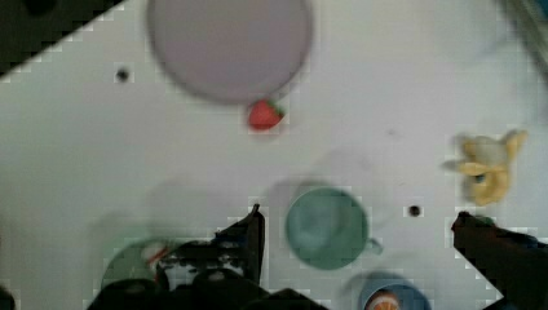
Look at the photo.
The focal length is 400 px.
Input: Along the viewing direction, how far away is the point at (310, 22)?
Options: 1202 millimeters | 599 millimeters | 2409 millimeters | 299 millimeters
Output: 599 millimeters
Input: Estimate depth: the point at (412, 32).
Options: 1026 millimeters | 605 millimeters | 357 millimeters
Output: 605 millimeters
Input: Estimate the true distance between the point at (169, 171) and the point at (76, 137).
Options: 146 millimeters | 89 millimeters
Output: 146 millimeters
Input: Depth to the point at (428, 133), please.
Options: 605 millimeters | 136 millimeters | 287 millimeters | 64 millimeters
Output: 605 millimeters
